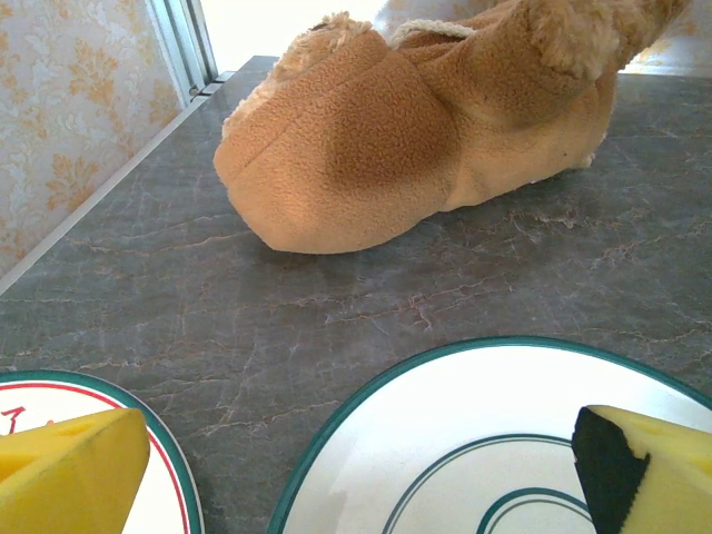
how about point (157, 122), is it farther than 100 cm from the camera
Nope

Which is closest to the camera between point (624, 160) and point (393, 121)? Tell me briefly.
Checking point (624, 160) against point (393, 121), the one with less depth is point (393, 121).

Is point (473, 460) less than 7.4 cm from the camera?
Nope

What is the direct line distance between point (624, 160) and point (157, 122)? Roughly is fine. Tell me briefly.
Point (624, 160) and point (157, 122) sit about 42 cm from each other.

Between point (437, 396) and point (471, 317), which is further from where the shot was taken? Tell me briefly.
When point (471, 317) and point (437, 396) are compared by camera distance, the farther is point (471, 317).

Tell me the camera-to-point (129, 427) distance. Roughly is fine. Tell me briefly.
The range from the camera to point (129, 427) is 9 cm.

